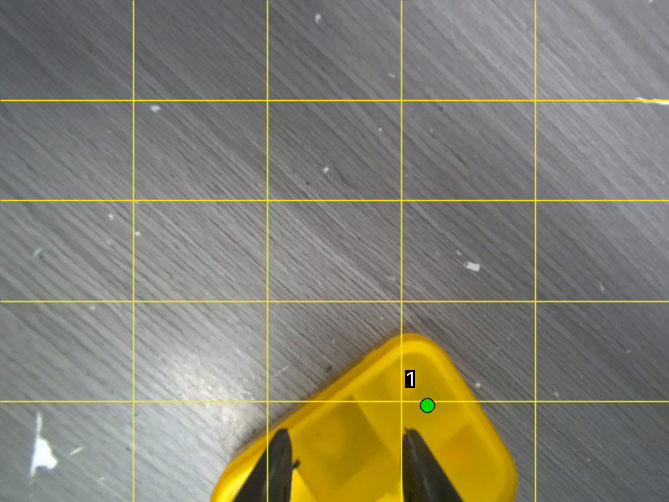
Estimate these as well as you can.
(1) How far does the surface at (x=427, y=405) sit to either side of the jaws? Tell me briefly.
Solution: Something like 1.0 inches right.
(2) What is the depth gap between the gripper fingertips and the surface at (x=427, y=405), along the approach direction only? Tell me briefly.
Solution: 0.6 inches.
